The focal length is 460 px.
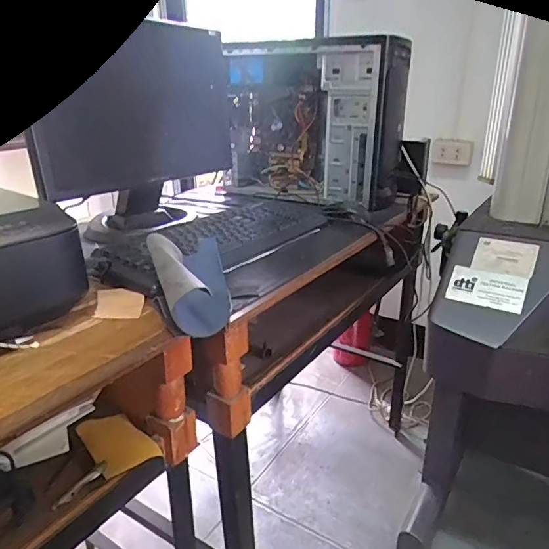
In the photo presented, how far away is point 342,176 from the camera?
1.06 metres

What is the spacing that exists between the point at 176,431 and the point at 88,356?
17.5 cm

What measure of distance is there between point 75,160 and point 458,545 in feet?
4.46

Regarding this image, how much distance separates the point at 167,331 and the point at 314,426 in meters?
1.12

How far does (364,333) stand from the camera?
77.22 inches

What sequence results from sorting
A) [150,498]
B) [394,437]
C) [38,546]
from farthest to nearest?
[394,437] → [150,498] → [38,546]

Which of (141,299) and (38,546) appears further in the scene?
(141,299)

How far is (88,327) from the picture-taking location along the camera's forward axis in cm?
53.9

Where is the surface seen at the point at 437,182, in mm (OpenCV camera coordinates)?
(576, -325, 1626)

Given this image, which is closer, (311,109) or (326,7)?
(311,109)

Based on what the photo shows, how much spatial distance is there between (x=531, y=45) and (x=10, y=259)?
2.859 ft

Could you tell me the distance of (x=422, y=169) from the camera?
113.6 centimetres

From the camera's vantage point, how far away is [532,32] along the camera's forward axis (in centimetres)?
79.1

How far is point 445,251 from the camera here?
1096 millimetres

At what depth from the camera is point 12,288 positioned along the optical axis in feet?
1.63

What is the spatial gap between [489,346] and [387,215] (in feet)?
1.27

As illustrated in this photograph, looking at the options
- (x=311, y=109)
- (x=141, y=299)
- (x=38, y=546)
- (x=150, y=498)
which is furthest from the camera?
(x=311, y=109)

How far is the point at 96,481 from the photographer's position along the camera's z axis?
1.747 ft

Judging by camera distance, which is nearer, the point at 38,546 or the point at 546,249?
the point at 38,546

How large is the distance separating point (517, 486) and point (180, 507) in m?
0.96

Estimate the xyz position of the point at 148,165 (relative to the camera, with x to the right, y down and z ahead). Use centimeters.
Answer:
(-32.5, -28.3, 119.3)

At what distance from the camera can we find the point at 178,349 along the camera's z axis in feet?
1.81

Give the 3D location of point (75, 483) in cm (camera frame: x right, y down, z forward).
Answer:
(-23.6, 24.7, 54.5)
